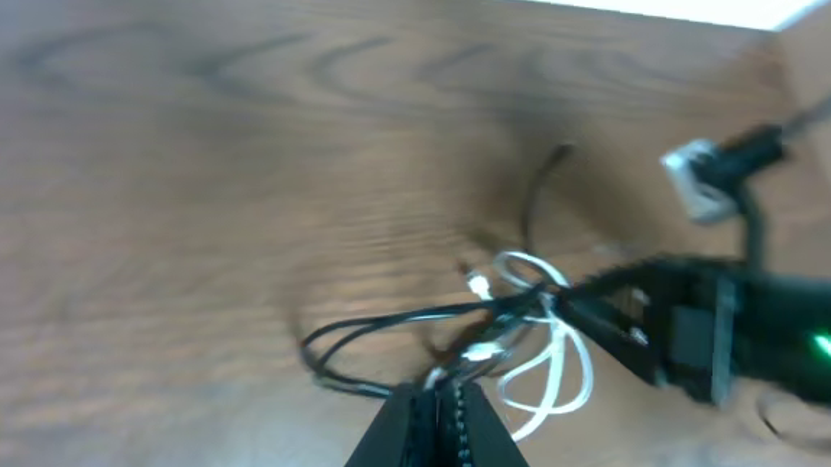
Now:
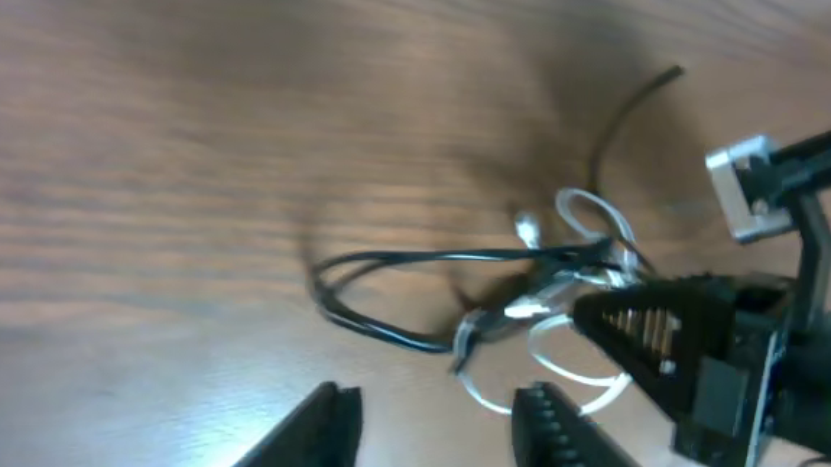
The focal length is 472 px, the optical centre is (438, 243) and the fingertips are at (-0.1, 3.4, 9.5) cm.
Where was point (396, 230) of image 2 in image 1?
[369, 301]
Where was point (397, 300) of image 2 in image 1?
[378, 360]
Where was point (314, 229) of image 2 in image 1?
[298, 310]
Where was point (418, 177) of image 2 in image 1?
[381, 254]
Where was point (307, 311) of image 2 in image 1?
[302, 380]
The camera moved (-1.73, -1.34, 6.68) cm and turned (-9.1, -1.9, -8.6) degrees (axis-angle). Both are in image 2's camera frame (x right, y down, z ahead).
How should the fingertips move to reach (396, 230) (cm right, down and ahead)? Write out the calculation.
Match in image 1: (369, 301)
Lens distortion: small
Without the rotation = (369, 301) rotated by (9.1, 1.9, 8.6) degrees = (383, 216)
Shift in y = 216 - 230 = -14 px
Pixels from centre = 216 - 243 = -27 px
Depth = (focal length × move down - pixels from centre × move ahead) / shift = (472 × (-1.34) - (-27) × 6.68) / (-14) = (-632.48 - (-180.36)) / (-14) = -452.12 / (-14) = 32.3 cm
Right of the camera = (x - centre x) × depth / focal length = (396 - 438) × 32.3 / 472 = -2.9 cm
Down from the camera = (y - centre y) × depth / focal length = (230 - 243) × 32.3 / 472 = -0.9 cm
Offset = (right, down, depth) - fingertips = (-2.9, -0.9, 32.3) - (-0.1, 3.4, 9.5) = (-2.8, -4.3, 22.8) cm
Would the fingertips close on that exact spot? no
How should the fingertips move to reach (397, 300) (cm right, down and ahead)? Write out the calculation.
Match in image 1: (378, 360)
Lens distortion: small
Without the rotation = (378, 360) rotated by (9.1, 1.9, 8.6) degrees = (384, 274)
Shift in y = 274 - 300 = -26 px
Pixels from centre = 274 - 243 = 31 px
Depth = (focal length × move down - pixels from centre × move ahead) / shift = (472 × (-1.34) - 31 × 6.68) / (-26) = (-632.48 - 207.08) / (-26) = -839.56 / (-26) = 32.3 cm
Right of the camera = (x - centre x) × depth / focal length = (397 - 438) × 32.3 / 472 = -2.8 cm
Down from the camera = (y - centre y) × depth / focal length = (300 - 243) × 32.3 / 472 = 3.9 cm
Offset = (right, down, depth) - fingertips = (-2.8, 3.9, 32.3) - (-0.1, 3.4, 9.5) = (-2.7, 0.5, 22.8) cm
Would the fingertips close on that exact spot? no
